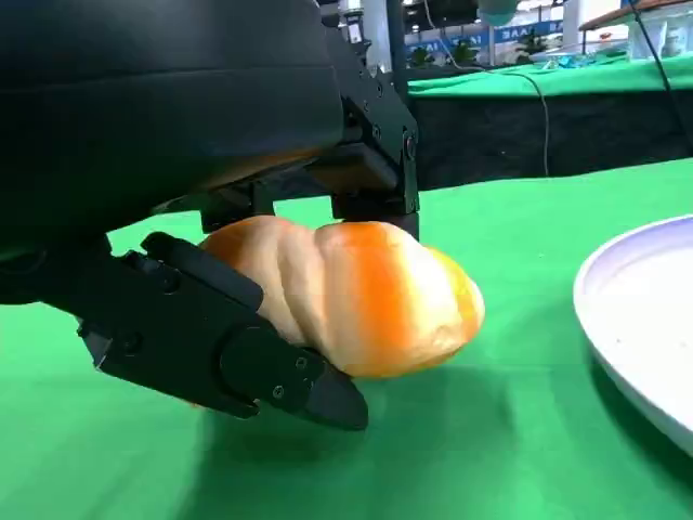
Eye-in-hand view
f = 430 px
Input: Please determine how far apart the surface at (101, 485) and the surface at (622, 99) are. Answer in inches. A rough figure will do. Leave out the unit.
Output: 32
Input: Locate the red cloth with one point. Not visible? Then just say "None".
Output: None
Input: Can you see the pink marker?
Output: nope
Input: Where in the image can you see the bread? Not visible? Then just say "None".
Output: (357, 294)
